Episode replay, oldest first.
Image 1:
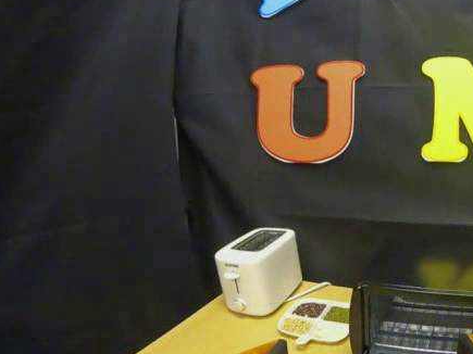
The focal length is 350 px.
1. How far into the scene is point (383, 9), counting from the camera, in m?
approx. 0.737 metres
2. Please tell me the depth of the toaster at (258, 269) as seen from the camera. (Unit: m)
approx. 0.691 metres
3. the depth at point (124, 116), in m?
approx. 0.908 metres
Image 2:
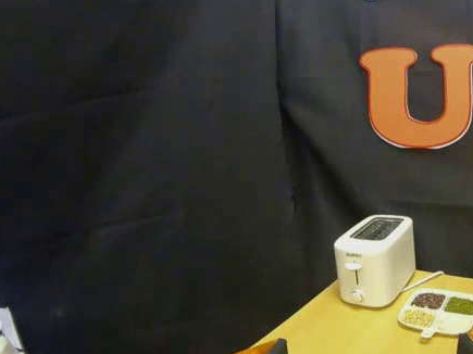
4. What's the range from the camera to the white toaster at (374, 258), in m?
approx. 0.596 metres
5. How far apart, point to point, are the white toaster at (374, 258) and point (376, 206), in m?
approx. 0.305 metres
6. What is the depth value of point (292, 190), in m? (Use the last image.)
approx. 0.997 metres
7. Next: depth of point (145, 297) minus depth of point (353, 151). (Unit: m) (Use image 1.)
approx. 0.141 metres
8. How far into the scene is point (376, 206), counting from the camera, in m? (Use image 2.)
approx. 0.863 metres
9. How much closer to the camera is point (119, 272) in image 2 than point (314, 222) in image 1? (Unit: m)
0.130 metres
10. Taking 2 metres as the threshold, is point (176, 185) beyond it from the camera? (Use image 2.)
nope
